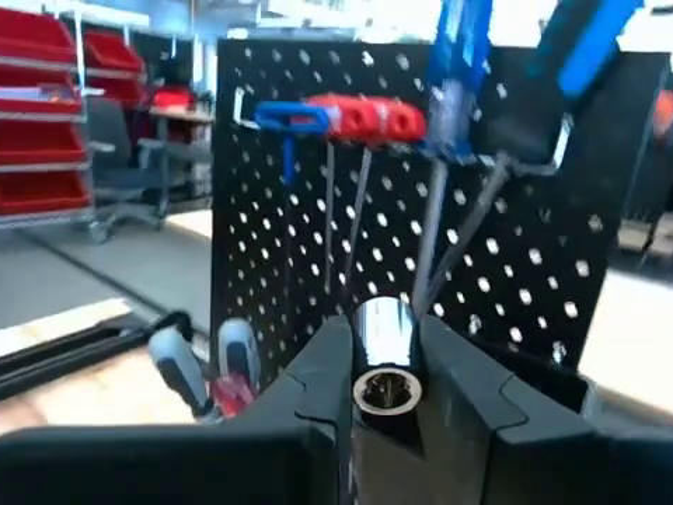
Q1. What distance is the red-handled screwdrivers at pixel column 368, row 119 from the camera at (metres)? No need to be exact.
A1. 0.26

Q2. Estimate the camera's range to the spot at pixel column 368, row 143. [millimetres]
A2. 291

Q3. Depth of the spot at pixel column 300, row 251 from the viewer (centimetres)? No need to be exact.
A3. 36

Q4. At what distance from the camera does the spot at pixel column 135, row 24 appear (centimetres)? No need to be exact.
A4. 390

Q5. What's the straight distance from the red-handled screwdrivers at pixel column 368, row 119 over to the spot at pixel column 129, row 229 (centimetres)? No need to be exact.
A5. 395

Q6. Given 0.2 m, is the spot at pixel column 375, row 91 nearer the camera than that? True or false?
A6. False.

